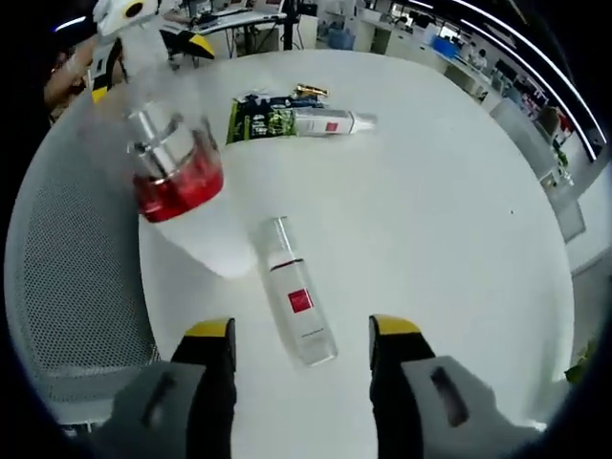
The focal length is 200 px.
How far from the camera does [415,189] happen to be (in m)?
0.225

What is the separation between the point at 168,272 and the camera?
0.164 meters

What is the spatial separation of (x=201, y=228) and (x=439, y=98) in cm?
66.1

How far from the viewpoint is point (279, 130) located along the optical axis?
0.247 m

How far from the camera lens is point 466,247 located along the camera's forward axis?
0.196 metres

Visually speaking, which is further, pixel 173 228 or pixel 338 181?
pixel 338 181

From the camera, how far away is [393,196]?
21.7 centimetres

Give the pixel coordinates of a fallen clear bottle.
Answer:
[296,306]

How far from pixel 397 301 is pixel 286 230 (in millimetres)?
126

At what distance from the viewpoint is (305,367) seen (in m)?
0.140

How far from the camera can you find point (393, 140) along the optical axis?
263 millimetres

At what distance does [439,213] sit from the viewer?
0.213 meters

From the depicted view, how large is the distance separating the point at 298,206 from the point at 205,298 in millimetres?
128

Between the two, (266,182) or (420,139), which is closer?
(266,182)

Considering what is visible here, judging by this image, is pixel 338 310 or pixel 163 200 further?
pixel 338 310

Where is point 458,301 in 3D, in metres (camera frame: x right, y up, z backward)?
(0.175, -0.083, -0.167)

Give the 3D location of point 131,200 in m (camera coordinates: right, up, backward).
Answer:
(-0.234, 0.039, -0.197)

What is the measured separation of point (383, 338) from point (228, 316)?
13.0 cm
